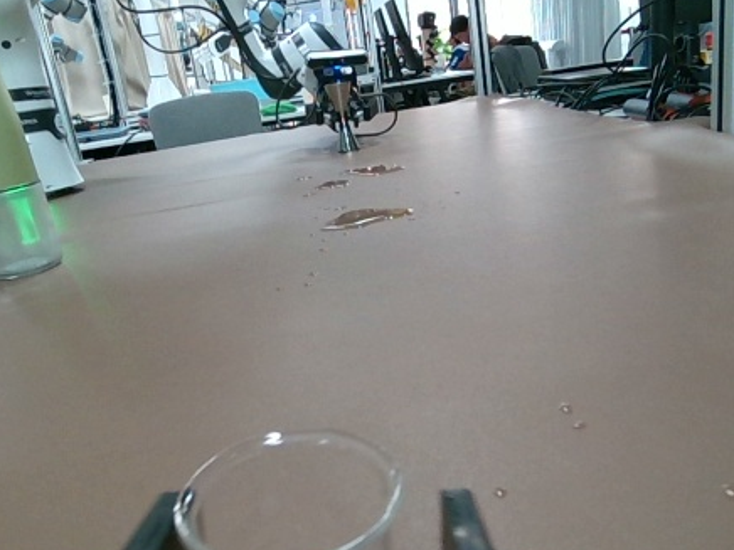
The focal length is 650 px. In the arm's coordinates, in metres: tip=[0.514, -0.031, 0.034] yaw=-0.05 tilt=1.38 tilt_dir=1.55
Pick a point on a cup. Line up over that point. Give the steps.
Cup: pixel (283, 518)
Going straight down, the gripper lands at: (318, 513)
Gap right in the picture ≈ -0.008 m
Gap up in the picture ≈ -0.006 m
Picture right, in the arm's axes = (cos(yaw), sin(yaw)) = (cos(-0.05), sin(-0.05)) = (0.999, -0.050)
Picture up, in the arm's axes = (-sin(yaw), cos(yaw)) = (0.050, 0.999)
Move = gap right · picture right + gap up · picture up = -0.008 · (0.999, -0.050) + (-0.006) · (0.050, 0.999) = (-0.008, -0.006) m
Goal = tip + move = (0.514, -0.031) + (-0.008, -0.006) = (0.506, -0.037) m
Length of the move = √((-0.008)² + (-0.006)²) = 0.010 m
Already lined up (within 0.02 m)? 0.010 < 0.02, so yes
